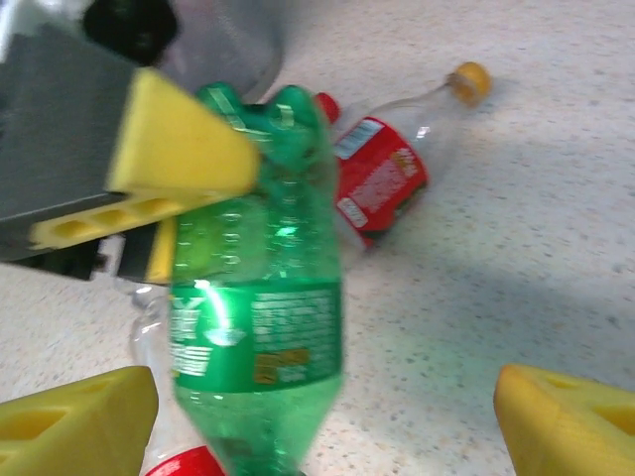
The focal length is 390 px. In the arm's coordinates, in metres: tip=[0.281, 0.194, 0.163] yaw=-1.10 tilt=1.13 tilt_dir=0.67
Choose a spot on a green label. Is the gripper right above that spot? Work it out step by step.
Green label: at (261, 337)
Where the gripper would land: (435, 461)
Gap right in the image ≈ -0.024 m
Gap up in the image ≈ 0.019 m
Image right, in the arm's axes = (cos(yaw), sin(yaw)) = (cos(-1.10), sin(-1.10)) = (0.454, -0.891)
Image up, in the arm's axes = (-sin(yaw), cos(yaw)) = (0.891, 0.454)
Move = gap right * image right + gap up * image up = -0.024 * (0.454, -0.891) + 0.019 * (0.891, 0.454) = (0.006, 0.030) m
Goal = tip + move = (0.281, 0.194) + (0.006, 0.030) = (0.287, 0.224) m
Length of the move = sqrt(0.006^2 + 0.030^2) = 0.031 m
Lined up (within 0.02 m)? 0.031 >= 0.02, so no
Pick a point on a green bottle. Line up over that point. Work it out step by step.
Green bottle: at (256, 293)
Where the gripper would land: (435, 461)
Gap right in the image ≈ -0.023 m
Gap up in the image ≈ 0.031 m
Image right, in the arm's axes = (cos(yaw), sin(yaw)) = (cos(-1.10), sin(-1.10)) = (0.454, -0.891)
Image up, in the arm's axes = (-sin(yaw), cos(yaw)) = (0.891, 0.454)
Move = gap right * image right + gap up * image up = -0.023 * (0.454, -0.891) + 0.031 * (0.891, 0.454) = (0.017, 0.035) m
Goal = tip + move = (0.281, 0.194) + (0.017, 0.035) = (0.298, 0.229) m
Length of the move = sqrt(0.017^2 + 0.035^2) = 0.039 m
Lined up to begin with (within 0.02 m)? 0.039 >= 0.02, so no
